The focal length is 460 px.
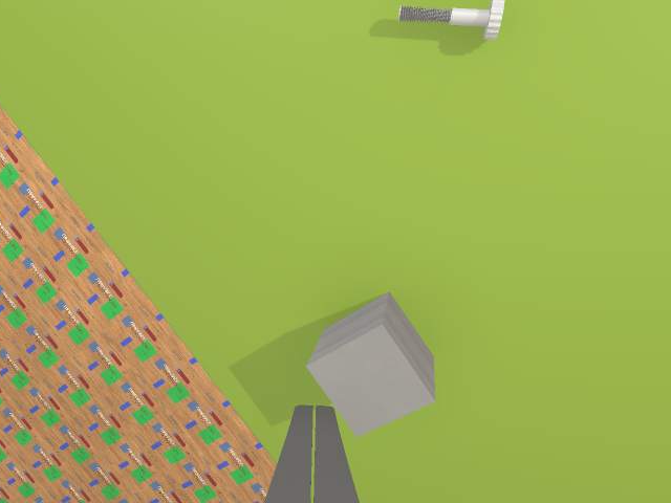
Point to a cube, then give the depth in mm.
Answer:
(373,366), 190 mm

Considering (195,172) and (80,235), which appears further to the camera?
(80,235)

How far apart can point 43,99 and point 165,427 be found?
4.748 feet

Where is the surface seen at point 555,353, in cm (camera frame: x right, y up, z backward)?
(9.9, -4.6, -21.5)

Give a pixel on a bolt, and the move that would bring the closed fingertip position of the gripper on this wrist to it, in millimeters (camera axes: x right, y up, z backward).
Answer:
(459, 17), offset (53, 131, -55)

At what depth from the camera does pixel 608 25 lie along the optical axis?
0.588 feet

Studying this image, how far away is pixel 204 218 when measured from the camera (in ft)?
0.75

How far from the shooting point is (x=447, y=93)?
19.5 centimetres

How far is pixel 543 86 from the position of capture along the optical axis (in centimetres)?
18.8

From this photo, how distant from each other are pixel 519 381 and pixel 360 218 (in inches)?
4.21

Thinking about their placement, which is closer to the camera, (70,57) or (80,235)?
(70,57)

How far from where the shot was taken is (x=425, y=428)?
0.24 metres

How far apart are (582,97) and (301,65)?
0.12 metres

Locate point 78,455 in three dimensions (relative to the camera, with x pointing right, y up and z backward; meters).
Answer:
(-0.899, -0.712, -1.566)

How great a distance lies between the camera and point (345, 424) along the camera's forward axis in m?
0.24

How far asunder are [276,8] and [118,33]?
0.256 ft

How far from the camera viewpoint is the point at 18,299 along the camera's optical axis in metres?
1.44

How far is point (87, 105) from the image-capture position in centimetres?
22.5
